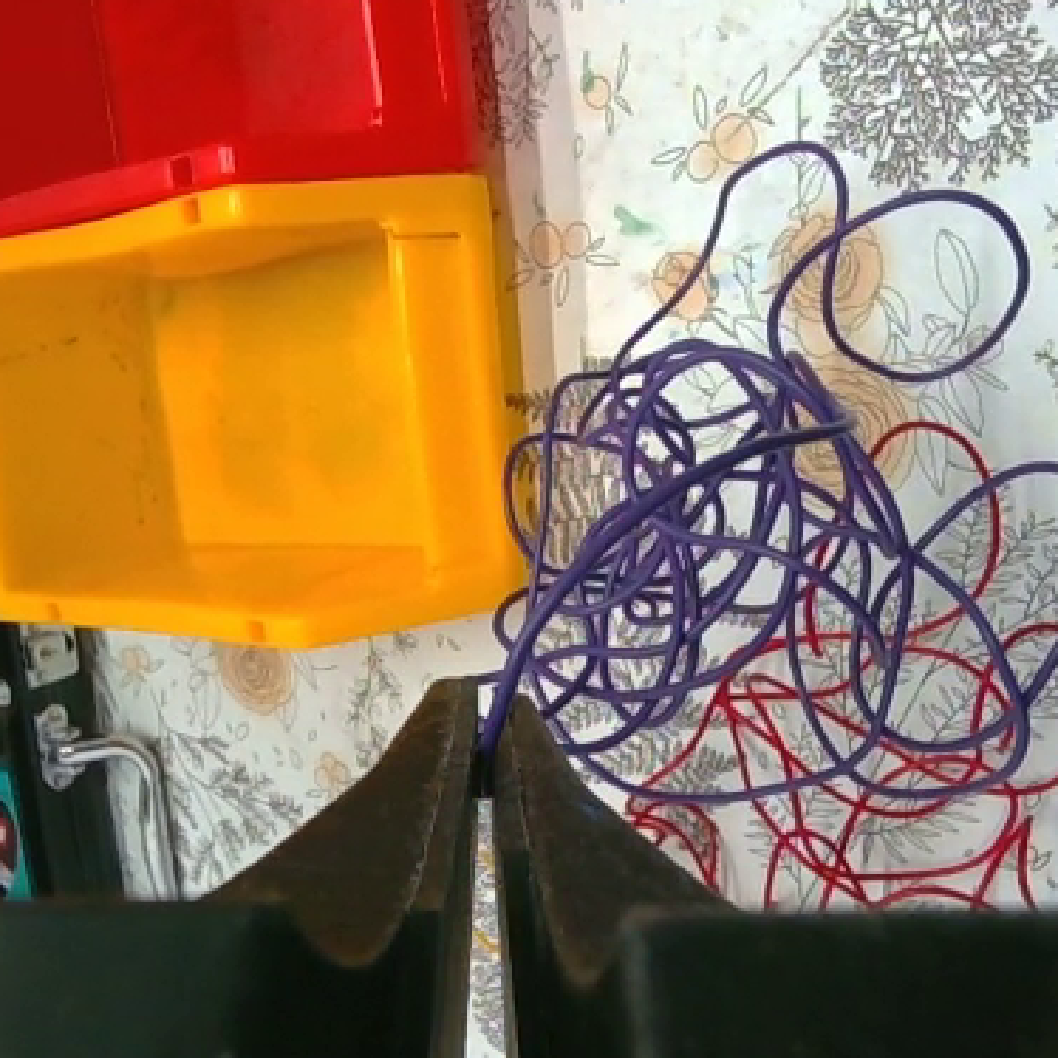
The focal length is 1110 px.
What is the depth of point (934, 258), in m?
0.267
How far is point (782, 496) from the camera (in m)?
0.285
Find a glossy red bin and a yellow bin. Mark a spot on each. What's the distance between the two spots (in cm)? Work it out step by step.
Glossy red bin: pixel (100, 52), depth ≈ 38.7 cm
Yellow bin: pixel (230, 397), depth ≈ 39.6 cm
Difference across the image ≈ 12.8 cm
Depth difference = 39.6 − 38.7 = 0.9 cm
Total distance = √(difference across the image² + depth difference²) = √(12.8² + 0.9²) = 12.8 cm
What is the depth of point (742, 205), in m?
0.289
